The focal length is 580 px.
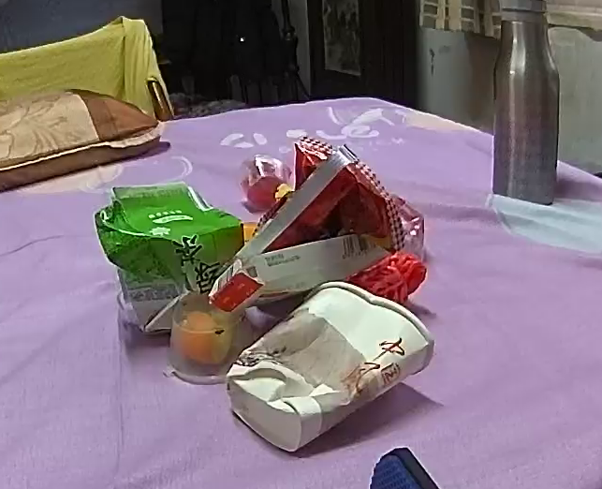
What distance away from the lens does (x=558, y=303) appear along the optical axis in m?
0.377

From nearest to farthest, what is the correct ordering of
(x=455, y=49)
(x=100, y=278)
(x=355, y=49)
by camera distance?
(x=100, y=278) → (x=455, y=49) → (x=355, y=49)

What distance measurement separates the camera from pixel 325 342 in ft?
0.923

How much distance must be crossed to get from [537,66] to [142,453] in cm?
49.5

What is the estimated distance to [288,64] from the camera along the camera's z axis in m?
2.701

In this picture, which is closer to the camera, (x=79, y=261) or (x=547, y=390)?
(x=547, y=390)

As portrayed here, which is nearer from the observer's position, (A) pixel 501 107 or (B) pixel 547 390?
(B) pixel 547 390

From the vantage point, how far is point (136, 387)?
0.304 m

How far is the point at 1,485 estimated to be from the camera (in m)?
0.223

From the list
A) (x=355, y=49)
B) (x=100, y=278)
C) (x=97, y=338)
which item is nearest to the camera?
(x=97, y=338)

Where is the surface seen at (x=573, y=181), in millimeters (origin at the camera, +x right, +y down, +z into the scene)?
(317, -75, 608)

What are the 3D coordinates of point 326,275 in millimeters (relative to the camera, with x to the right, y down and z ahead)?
(14, 17, 317)

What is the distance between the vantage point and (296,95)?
2.754m

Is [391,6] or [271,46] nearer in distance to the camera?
[391,6]

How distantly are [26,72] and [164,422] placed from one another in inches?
52.34

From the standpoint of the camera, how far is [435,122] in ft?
2.884

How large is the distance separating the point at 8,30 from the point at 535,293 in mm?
5081

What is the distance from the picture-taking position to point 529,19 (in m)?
0.509

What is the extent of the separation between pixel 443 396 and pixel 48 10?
5131 millimetres

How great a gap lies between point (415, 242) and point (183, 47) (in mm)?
2492

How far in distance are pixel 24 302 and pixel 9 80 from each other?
44.76 inches

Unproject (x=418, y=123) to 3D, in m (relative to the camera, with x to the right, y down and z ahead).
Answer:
(0.187, -0.185, 0.872)

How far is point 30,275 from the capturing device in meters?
0.448
